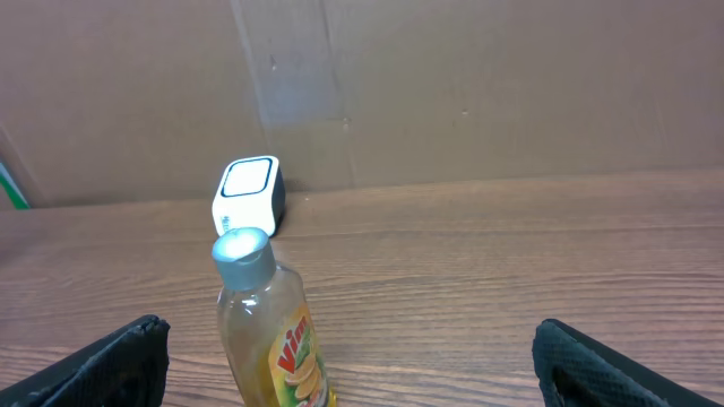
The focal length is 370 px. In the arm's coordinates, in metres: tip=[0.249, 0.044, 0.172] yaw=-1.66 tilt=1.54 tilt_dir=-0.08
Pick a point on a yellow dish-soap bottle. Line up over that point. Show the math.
Yellow dish-soap bottle: pixel (269, 343)
Spot straight below the gripper: below the image
Gap right in the image ~ -0.066 m
Gap up in the image ~ 0.085 m
Image right, in the arm's axes = (cos(yaw), sin(yaw)) = (cos(-1.66), sin(-1.66)) = (-0.089, -0.996)
Image up, in the arm's axes = (-sin(yaw), cos(yaw)) = (0.996, -0.089)
Move = gap right * image right + gap up * image up = -0.066 * (-0.089, -0.996) + 0.085 * (0.996, -0.089) = (0.091, 0.058) m
New position = tip + move = (0.249, 0.044) + (0.091, 0.058) = (0.340, 0.102) m
Distance to move = sqrt(0.091**2 + 0.058**2) = 0.108 m
Lined up to begin with (within 0.02 m)? 0.108 >= 0.02, so no
